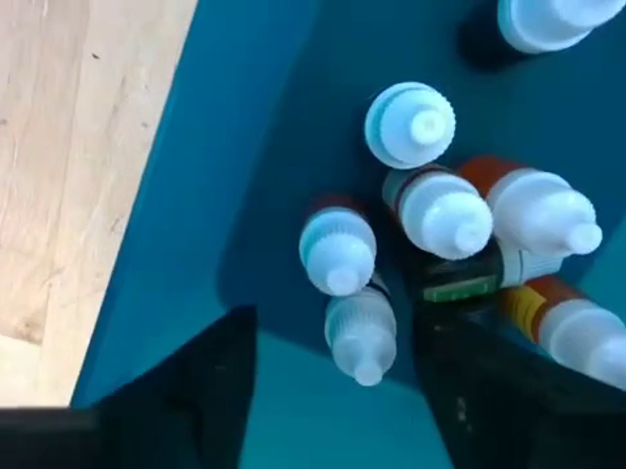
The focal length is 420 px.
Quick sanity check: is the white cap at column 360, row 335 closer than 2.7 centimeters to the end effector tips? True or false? true
